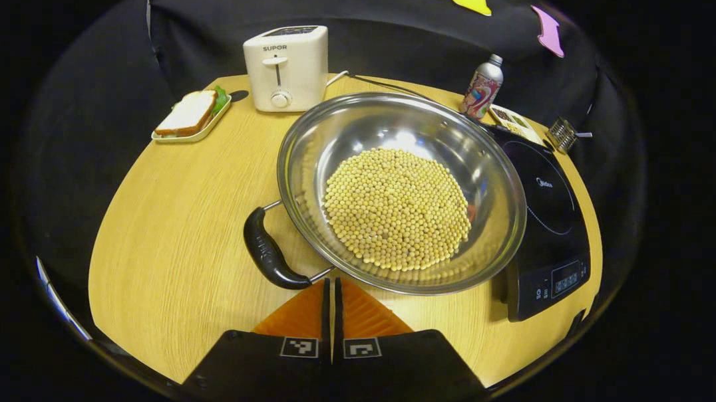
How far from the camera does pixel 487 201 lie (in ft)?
0.731

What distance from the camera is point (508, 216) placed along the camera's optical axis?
188 mm

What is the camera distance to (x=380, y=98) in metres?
0.236

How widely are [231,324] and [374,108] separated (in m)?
0.313

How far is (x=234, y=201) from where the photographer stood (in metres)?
0.213

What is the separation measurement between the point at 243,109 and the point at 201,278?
0.326 m

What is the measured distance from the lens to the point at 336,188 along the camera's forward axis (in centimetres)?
23.1

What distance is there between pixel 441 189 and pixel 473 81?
0.308 metres

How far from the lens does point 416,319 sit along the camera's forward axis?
0.559 ft

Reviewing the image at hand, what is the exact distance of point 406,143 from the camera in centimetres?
27.2

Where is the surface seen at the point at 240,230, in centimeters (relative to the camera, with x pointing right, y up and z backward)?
(-12.1, -3.6, -19.5)

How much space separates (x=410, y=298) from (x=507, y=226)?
128 mm

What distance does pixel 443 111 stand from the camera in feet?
0.786

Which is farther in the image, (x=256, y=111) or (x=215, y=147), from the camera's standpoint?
(x=256, y=111)

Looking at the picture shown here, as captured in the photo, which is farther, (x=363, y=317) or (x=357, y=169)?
(x=357, y=169)

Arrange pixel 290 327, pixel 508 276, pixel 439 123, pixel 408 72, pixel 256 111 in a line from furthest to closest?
pixel 408 72 → pixel 256 111 → pixel 439 123 → pixel 508 276 → pixel 290 327

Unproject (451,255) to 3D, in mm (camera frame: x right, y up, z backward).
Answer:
(98, -64, -200)
